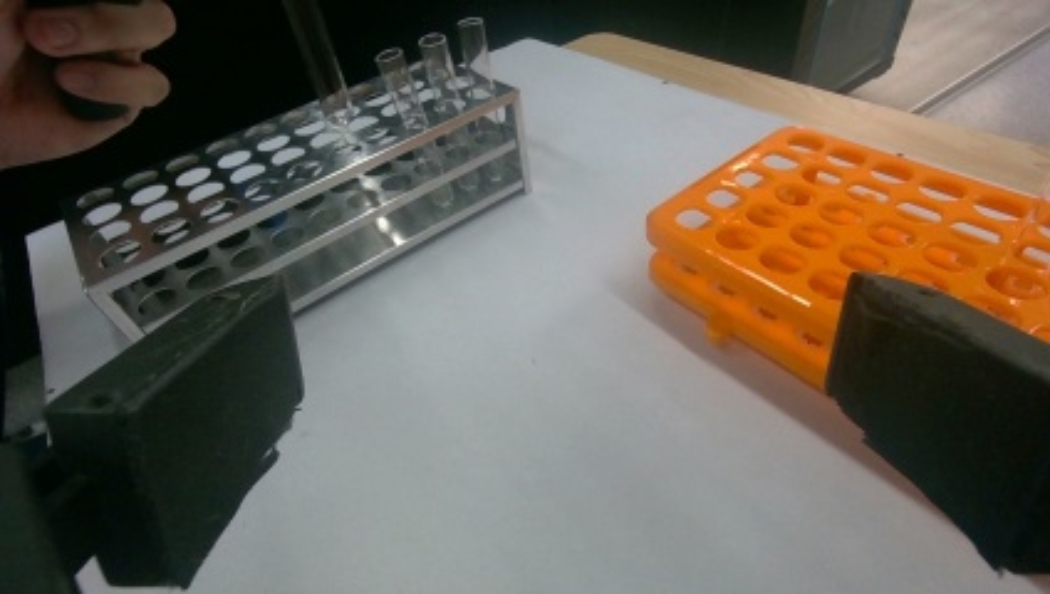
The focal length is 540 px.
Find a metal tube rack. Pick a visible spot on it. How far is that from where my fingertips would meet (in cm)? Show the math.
Where the fingertips would meet: at (567, 328), depth ≈ 11.2 cm
Metal tube rack: at (300, 201), depth ≈ 27.4 cm
Ahead = object depth − fingertip depth = 27.4 − 11.2 = 16.2 cm
Right of the fingertips ≈ -12.3 cm
Down from the fingertips ≈ -5.5 cm
Distance = √(ahead² + right² + down²) = √(16.2² + (-12.3)² + (-5.5)²) = 21.1 cm
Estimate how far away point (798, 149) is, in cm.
29.1
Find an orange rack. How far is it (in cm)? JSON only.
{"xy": [818, 209], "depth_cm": 24.5}
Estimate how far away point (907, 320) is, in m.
0.070
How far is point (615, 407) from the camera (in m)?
0.240
